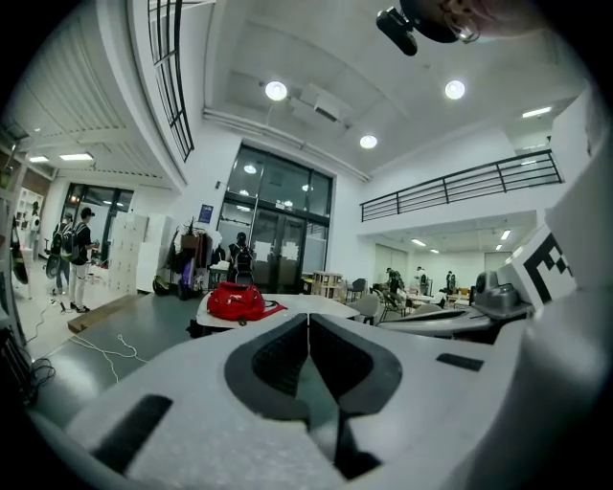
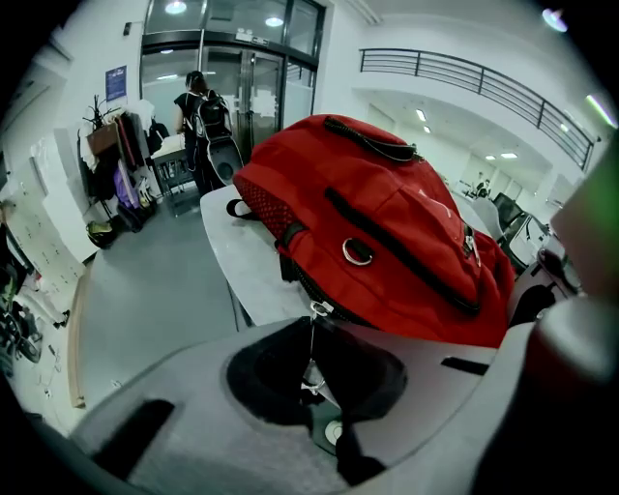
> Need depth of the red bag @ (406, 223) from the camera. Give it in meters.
Approx. 0.12 metres
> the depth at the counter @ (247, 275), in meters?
Approx. 0.14 metres
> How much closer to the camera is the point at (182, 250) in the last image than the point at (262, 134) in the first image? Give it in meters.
2.59 metres
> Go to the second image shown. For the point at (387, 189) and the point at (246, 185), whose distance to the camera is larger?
The point at (246, 185)
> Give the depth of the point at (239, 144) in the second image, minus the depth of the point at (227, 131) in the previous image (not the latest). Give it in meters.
-1.02 metres
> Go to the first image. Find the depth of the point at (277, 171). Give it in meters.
Approx. 4.44 metres
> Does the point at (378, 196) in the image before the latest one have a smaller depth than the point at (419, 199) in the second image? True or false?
False
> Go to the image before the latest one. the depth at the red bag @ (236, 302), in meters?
Approx. 0.81 metres
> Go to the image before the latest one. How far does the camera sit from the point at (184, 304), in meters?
Approx. 2.10 metres
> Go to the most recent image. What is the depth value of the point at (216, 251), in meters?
Approx. 0.16 metres
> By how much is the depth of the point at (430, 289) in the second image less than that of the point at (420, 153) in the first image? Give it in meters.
3.58 metres
